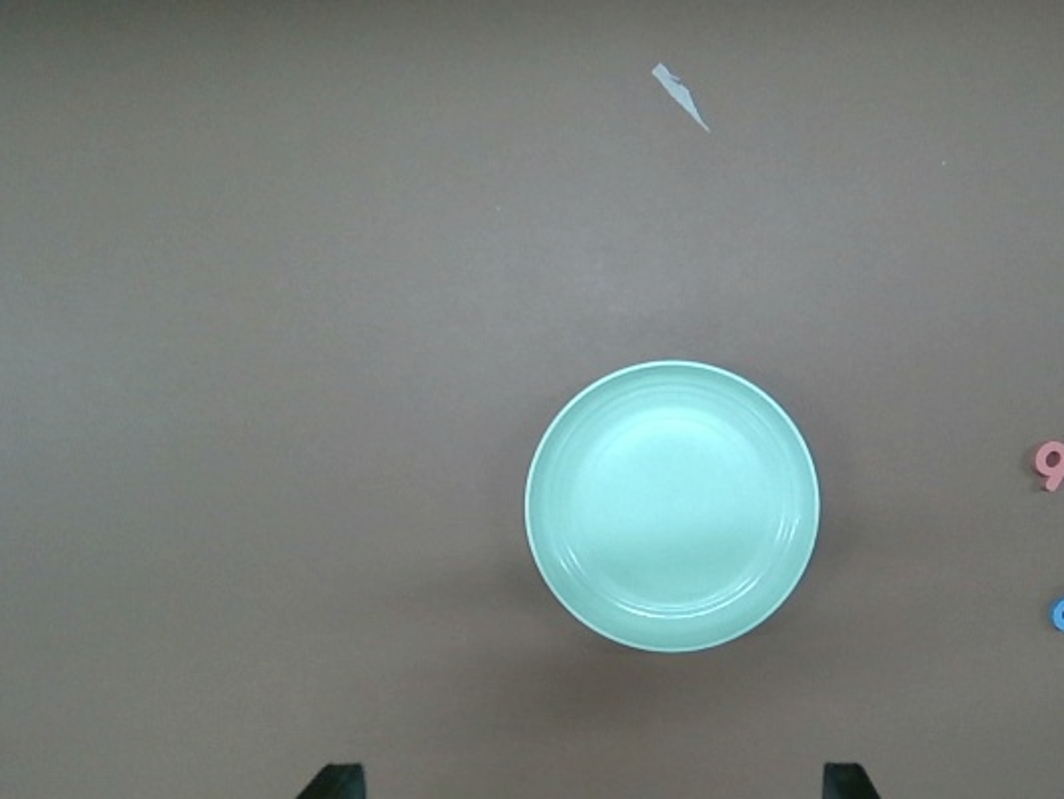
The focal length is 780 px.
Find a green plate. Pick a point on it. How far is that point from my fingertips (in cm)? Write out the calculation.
Where the fingertips would meet: at (596, 780), depth ≈ 16.4 cm
Green plate: at (671, 508), depth ≈ 54.1 cm
Ahead = object depth - fingertip depth = 54.1 - 16.4 = 37.7 cm
Right of the fingertips ≈ 2.9 cm
Down from the fingertips ≈ -4.8 cm
Straight-line distance = sqrt(ahead^2 + right^2 + down^2) = sqrt(37.7^2 + 2.9^2 + (-4.8)^2) = 38.1 cm
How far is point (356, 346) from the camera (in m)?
0.53
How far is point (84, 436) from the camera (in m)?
0.54
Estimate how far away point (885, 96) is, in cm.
51.4
